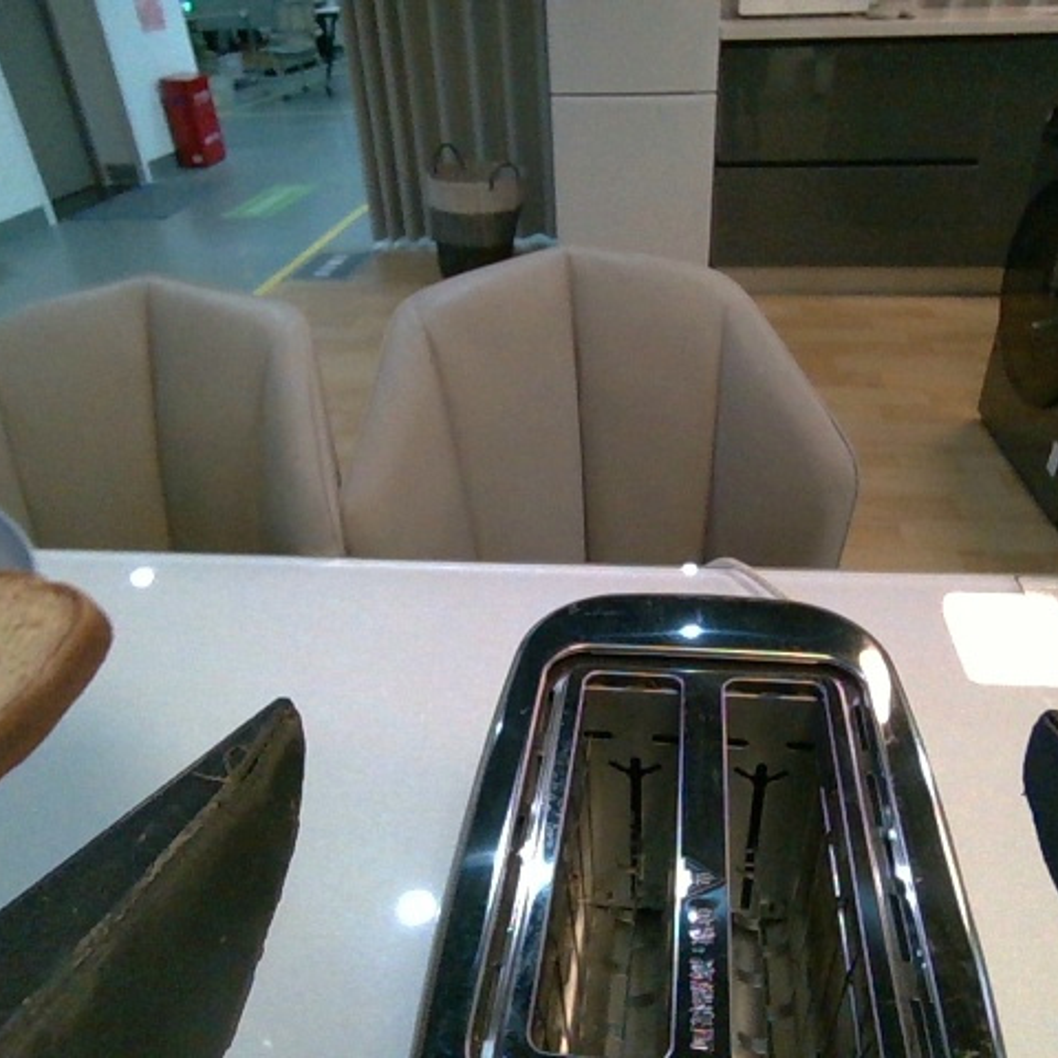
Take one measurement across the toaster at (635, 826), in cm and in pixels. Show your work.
True size: about 15.1 cm
Edges: (463, 826), (944, 826)
Size in pixels = 944 - 463 = 481 px
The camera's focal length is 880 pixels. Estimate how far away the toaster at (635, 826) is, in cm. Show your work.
Distance from the camera = focal length * true size / size in pixels = 880 * 15.1 / 481 = 27.6 cm
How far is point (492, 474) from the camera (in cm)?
89.5
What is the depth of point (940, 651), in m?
0.635
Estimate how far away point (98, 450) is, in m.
0.882
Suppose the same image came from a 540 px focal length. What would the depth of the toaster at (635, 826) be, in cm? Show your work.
Distance from the camera = focal length * true size / size in pixels = 540 * 15.1 / 481 = 17.0 cm
